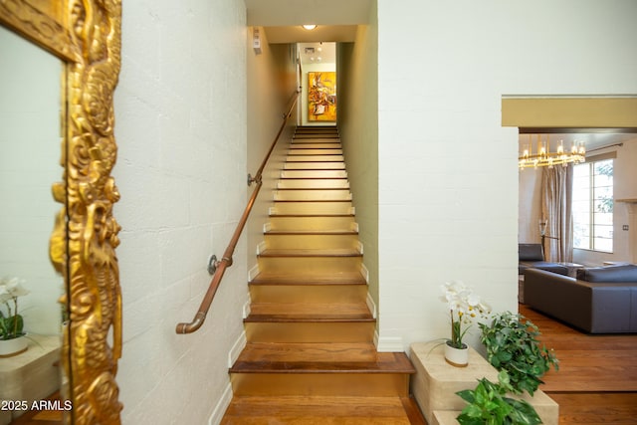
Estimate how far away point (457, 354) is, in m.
1.559
